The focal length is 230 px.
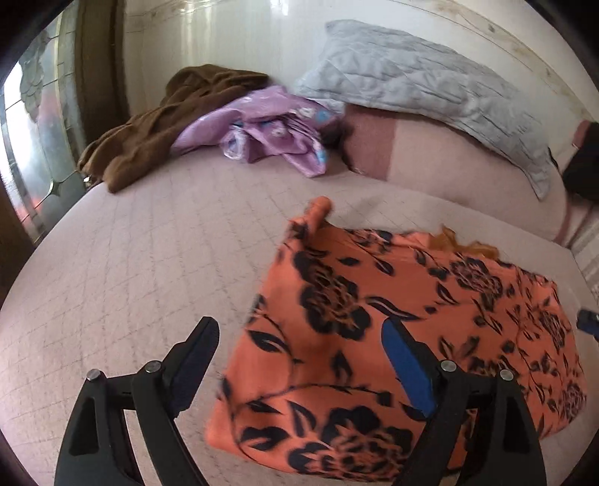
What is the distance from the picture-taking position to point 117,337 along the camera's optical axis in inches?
5.92

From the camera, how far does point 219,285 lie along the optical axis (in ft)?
0.672

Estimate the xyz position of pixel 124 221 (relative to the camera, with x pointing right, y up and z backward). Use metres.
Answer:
(-0.252, 0.051, -0.261)

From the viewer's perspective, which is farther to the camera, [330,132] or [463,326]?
[330,132]

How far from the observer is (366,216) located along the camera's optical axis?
1.007 ft

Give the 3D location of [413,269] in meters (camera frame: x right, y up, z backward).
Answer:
(0.112, -0.013, -0.204)

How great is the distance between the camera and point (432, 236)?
0.247m

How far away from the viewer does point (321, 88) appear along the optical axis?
0.302 meters

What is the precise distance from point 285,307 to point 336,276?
0.058 meters

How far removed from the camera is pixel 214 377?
5.70 inches

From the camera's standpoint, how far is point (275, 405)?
4.20 inches

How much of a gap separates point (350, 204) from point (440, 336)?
9.10 inches

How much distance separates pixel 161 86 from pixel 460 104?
97.0 centimetres

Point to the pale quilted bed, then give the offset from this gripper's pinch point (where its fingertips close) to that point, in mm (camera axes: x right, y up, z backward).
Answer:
(131, 262), offset (-191, 29, -83)

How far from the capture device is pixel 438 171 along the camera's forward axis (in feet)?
1.243

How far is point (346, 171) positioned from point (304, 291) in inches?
12.87

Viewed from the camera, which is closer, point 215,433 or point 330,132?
point 215,433

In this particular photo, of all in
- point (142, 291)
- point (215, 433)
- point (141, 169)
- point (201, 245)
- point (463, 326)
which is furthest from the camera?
point (141, 169)
